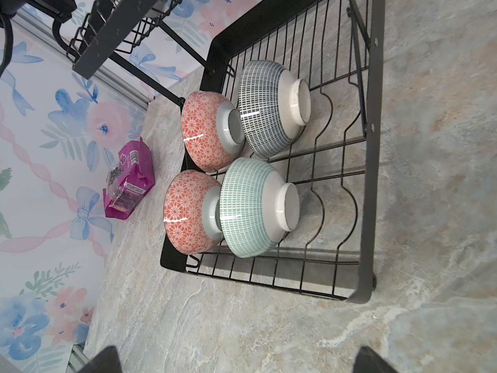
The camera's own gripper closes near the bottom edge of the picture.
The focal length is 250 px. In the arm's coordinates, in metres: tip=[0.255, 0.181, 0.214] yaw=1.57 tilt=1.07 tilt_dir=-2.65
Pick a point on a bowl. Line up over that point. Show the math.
Bowl: pixel (259, 202)
Where the gripper would land: (379, 349)
Gap right in the picture ≈ -0.064 m
Gap up in the picture ≈ 0.127 m
Picture right, in the arm's axes = (cos(yaw), sin(yaw)) = (cos(1.57), sin(1.57)) = (0.001, 1.000)
Picture up, in the arm's axes = (-sin(yaw), cos(yaw)) = (-1.000, 0.001)
Move = gap right × picture right + gap up × picture up = -0.064 × (0.001, 1.000) + 0.127 × (-1.000, 0.001) = (-0.127, -0.064) m
Target = tip + move = (0.255, 0.181) + (-0.127, -0.064) = (0.128, 0.117) m
Length of the move = √((-0.127)² + (-0.064)²) = 0.142 m
Lined up before moving (within 0.02 m)? 0.142 ≥ 0.02, so no
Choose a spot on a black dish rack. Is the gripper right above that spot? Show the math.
Black dish rack: pixel (323, 36)
Where the gripper would land: (379, 349)
Gap right in the picture ≈ 0.009 m (as if seen from straight overhead; perspective puts the point's pixel left of the landing spot)
Gap up in the picture ≈ 0.397 m
Picture right, in the arm's axes = (cos(yaw), sin(yaw)) = (cos(1.57), sin(1.57)) = (0.001, 1.000)
Picture up, in the arm's axes = (-sin(yaw), cos(yaw)) = (-1.000, 0.001)
Move = gap right × picture right + gap up × picture up = 0.009 × (0.001, 1.000) + 0.397 × (-1.000, 0.001) = (-0.397, 0.009) m
Target = tip + move = (0.255, 0.181) + (-0.397, 0.009) = (-0.142, 0.190) m
Length of the move = √((-0.397)² + 0.009²) = 0.397 m
Lined up (within 0.02 m)? 0.397 ≥ 0.02, so no
